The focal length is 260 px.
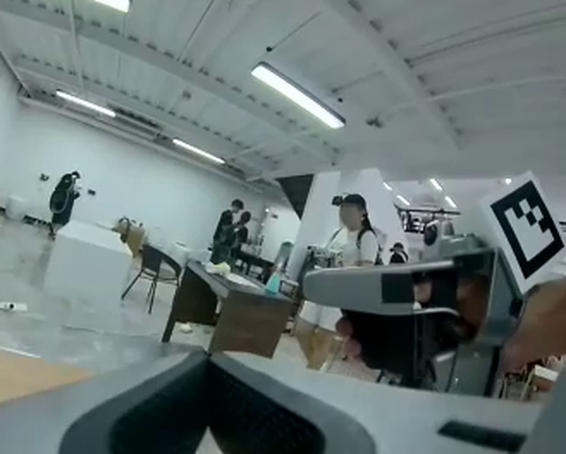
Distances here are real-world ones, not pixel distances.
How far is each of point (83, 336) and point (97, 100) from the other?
4.24 meters

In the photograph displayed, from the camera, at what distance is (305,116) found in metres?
3.46

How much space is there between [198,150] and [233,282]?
12.262 feet

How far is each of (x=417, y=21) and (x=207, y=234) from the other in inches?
176.50

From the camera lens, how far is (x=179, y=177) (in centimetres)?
461.0

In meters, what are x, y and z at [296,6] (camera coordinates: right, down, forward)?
(0.206, -1.703, 1.715)

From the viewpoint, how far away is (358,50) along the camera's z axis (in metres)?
2.08

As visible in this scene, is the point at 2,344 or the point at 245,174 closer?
the point at 2,344

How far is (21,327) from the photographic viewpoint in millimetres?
1027

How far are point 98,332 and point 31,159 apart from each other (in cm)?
427.1

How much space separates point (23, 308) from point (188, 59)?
3.06 metres

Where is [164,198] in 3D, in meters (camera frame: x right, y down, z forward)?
(-2.212, -0.554, 4.529)

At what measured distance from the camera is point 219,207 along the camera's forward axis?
4.96m

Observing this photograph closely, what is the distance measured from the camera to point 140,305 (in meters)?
2.38

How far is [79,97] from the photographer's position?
10.985 feet

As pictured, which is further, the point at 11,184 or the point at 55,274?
the point at 11,184

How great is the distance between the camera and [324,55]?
2241 mm

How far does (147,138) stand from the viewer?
4.28m

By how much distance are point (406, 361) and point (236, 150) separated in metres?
4.95

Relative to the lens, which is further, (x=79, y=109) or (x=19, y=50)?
(x=79, y=109)

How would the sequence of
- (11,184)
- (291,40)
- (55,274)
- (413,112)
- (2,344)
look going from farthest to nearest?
(11,184) → (413,112) → (291,40) → (55,274) → (2,344)

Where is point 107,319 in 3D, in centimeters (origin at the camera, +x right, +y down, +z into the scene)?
(-141.2, 78.8, 174.9)

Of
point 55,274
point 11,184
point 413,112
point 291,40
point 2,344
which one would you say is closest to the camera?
point 2,344
